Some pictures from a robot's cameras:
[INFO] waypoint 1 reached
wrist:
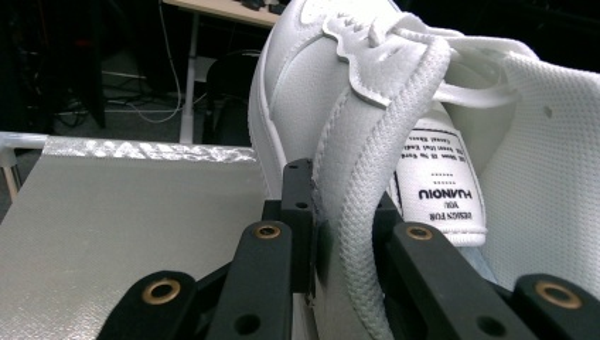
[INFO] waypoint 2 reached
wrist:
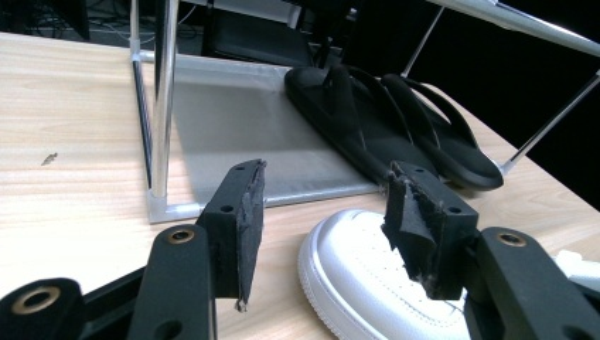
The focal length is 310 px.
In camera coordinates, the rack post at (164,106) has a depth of 16.7 cm.
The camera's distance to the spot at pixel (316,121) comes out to 37.2 cm.
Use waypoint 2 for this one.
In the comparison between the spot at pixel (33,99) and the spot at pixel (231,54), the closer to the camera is the spot at pixel (33,99).
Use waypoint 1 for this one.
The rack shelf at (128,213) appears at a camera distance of 20.6 cm.
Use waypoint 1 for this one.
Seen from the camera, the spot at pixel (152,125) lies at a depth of 168.1 cm.
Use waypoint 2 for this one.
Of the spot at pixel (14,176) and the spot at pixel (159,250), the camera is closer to the spot at pixel (159,250).
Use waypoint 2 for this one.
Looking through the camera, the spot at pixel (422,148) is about 37.5 cm away.
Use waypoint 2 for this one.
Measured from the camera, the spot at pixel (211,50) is 104.6 cm away.
